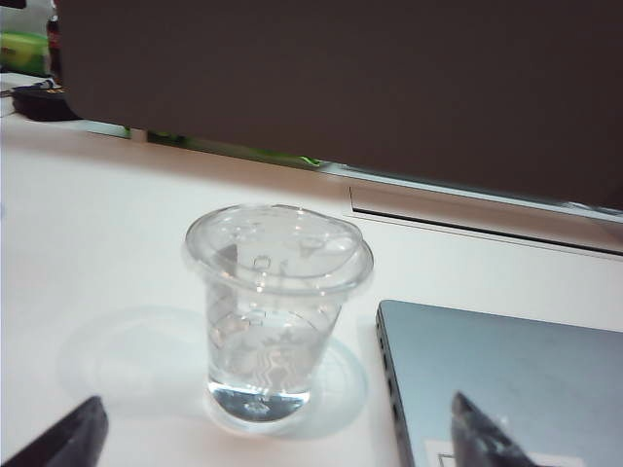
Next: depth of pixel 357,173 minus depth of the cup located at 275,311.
by 502 mm
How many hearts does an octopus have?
An octopus has three hearts.
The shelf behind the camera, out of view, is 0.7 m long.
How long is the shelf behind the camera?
The shelf behind the camera is 0.7 m long.
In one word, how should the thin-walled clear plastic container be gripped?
Gently
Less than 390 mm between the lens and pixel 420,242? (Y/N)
N
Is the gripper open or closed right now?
It looks open.
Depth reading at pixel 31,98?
It's roughly 660 mm from the lens.
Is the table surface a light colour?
Yes, it is.
